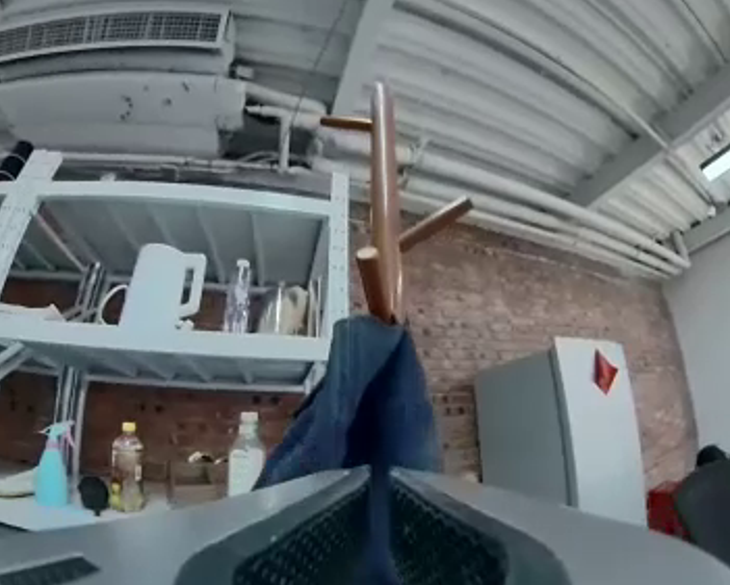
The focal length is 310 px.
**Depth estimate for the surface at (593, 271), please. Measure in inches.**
92.2

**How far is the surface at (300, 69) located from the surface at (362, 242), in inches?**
38.1

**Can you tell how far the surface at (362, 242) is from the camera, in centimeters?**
174.4

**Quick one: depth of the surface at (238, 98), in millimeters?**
1236

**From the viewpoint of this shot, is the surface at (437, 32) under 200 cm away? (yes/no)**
yes

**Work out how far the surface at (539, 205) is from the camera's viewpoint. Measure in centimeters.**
179.8

